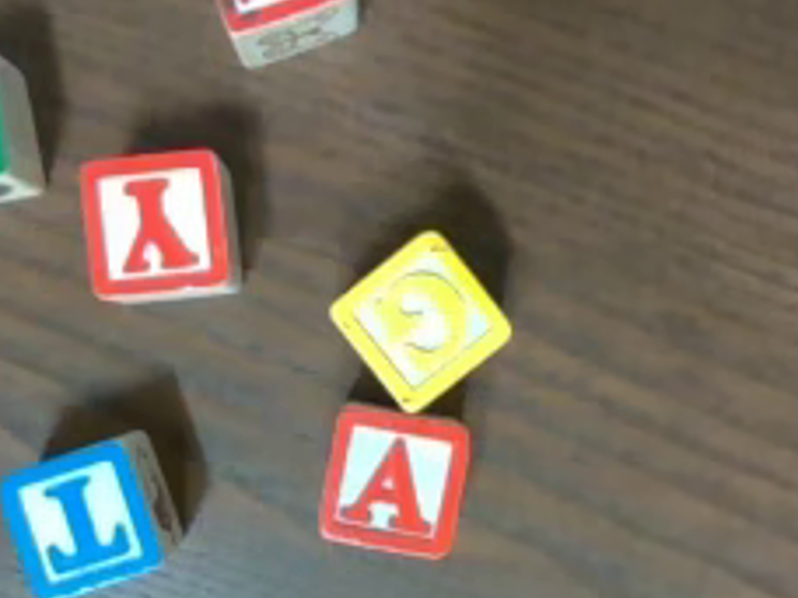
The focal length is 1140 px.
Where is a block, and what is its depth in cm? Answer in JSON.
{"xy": [418, 316], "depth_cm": 25.1}
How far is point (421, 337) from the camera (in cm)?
25.1
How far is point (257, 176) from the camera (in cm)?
27.8
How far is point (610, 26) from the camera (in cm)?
27.7
